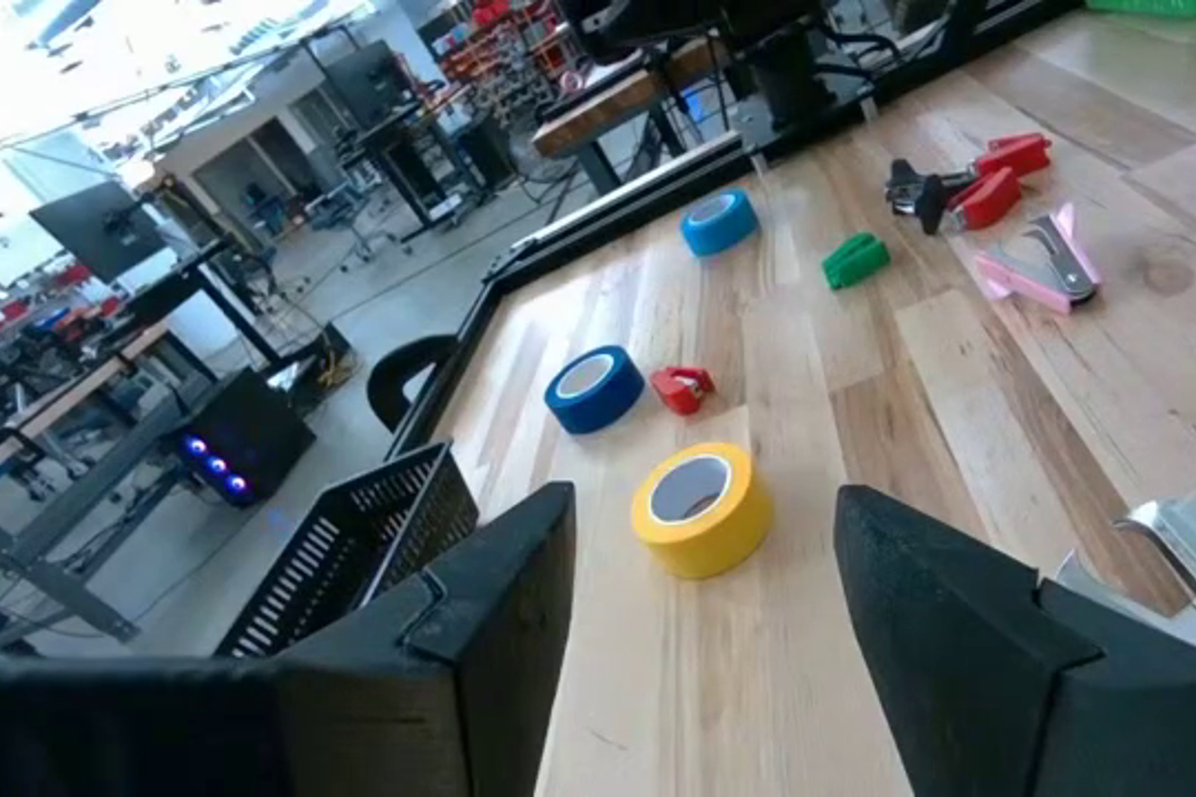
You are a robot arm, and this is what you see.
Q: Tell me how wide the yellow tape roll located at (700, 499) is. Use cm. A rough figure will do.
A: 6 centimeters
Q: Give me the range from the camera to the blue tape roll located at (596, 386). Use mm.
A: 448 millimeters
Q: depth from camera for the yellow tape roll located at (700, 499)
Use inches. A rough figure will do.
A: 13 inches
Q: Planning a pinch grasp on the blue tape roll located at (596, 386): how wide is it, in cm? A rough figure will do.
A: 6 centimeters
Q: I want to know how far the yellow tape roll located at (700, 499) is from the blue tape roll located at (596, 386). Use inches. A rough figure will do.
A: 6 inches
